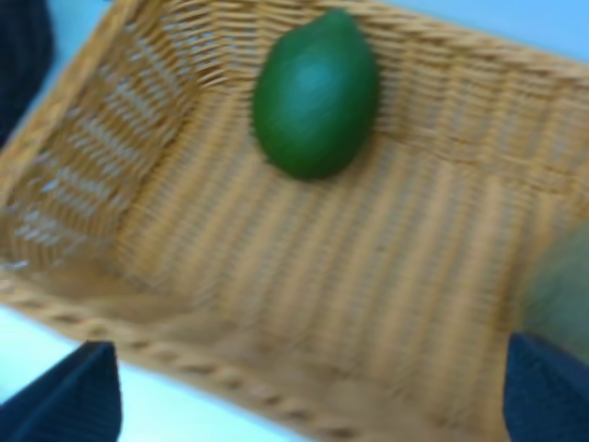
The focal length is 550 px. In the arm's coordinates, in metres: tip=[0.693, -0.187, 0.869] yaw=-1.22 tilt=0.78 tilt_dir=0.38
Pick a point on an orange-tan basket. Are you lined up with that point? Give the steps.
Orange-tan basket: pixel (344, 304)
Going straight down, the gripper lands at: (314, 399)
Gap right in the image ≈ 0.016 m
Gap up in the image ≈ 0.046 m
Image right, in the arm's axes = (cos(yaw), sin(yaw)) = (cos(-1.22), sin(-1.22)) = (0.344, -0.939)
Image up, in the arm's axes = (-sin(yaw), cos(yaw)) = (0.939, 0.344)
Move = gap right × image right + gap up × image up = 0.016 × (0.344, -0.939) + 0.046 × (0.939, 0.344) = (0.049, 0.001) m
New position = tip + move = (0.693, -0.187) + (0.049, 0.001) = (0.742, -0.186) m
Distance to move = √(0.049² + 0.001²) = 0.049 m
Lined up (within 0.02 m)? 0.049 ≥ 0.02, so no
